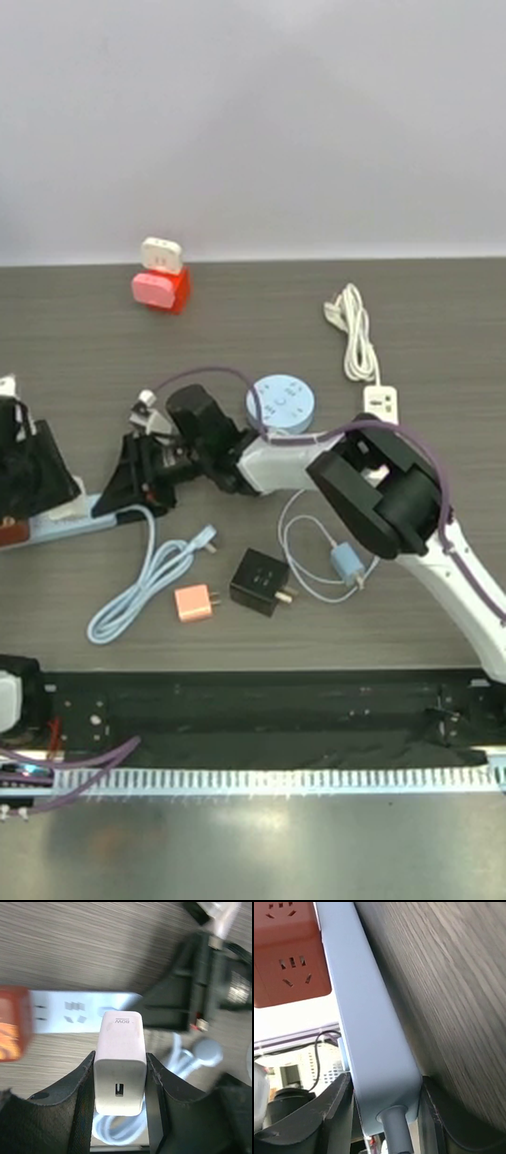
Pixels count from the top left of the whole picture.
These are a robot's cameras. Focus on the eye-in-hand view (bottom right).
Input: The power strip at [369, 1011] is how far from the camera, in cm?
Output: 13.7cm.
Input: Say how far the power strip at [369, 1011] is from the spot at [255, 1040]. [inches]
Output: 25.6in.
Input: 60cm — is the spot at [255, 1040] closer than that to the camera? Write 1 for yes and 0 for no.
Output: 0
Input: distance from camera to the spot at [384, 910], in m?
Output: 0.149m.
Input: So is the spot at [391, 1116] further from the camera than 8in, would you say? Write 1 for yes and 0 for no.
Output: 0
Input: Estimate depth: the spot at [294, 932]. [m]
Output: 0.182m.
